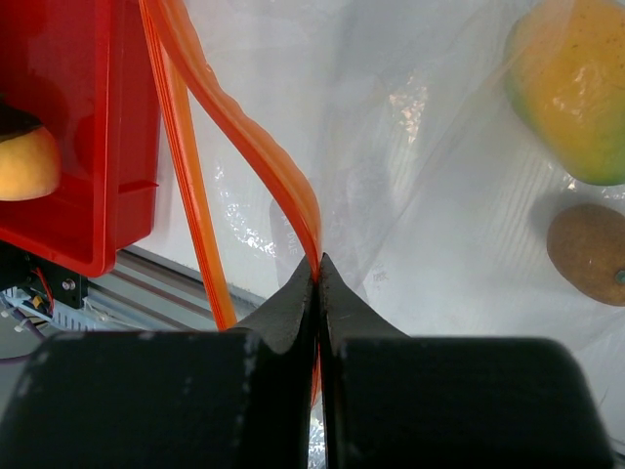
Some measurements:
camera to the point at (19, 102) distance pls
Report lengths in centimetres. ~37.1 centimetres
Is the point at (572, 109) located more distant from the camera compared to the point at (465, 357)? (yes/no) yes
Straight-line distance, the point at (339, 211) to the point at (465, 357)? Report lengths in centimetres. ~26.9 centimetres
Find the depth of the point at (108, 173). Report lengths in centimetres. ~26.7 centimetres
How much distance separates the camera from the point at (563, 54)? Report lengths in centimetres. ~22.5 centimetres
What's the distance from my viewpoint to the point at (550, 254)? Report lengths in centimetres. ~26.7 centimetres
